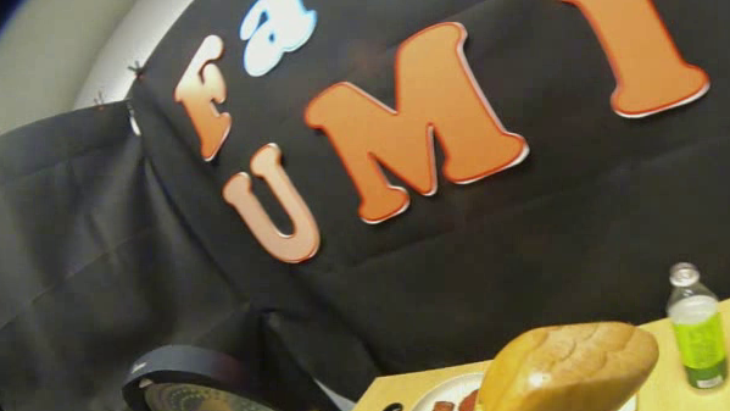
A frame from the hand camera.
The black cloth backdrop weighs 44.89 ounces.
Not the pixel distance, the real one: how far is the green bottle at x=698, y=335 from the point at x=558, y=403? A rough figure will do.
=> 16 in
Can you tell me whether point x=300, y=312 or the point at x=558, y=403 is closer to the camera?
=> the point at x=558, y=403
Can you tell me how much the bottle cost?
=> I can't tell the bottle's price from what I see.
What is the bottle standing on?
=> The light-coloured table.
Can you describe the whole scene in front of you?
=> I see a black cloth backdrop decorated with large letters, most of them orange and one pale blue. Below it is a light-coloured table with a bottle, a white plate and a golden-brown, loaf-like object. A dark, rounded object is partly visible at the lower left.
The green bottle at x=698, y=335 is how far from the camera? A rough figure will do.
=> 11 in
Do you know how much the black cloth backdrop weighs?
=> The black cloth backdrop weighs 44.89 ounces.
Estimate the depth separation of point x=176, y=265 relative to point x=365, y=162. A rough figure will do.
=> 15 in
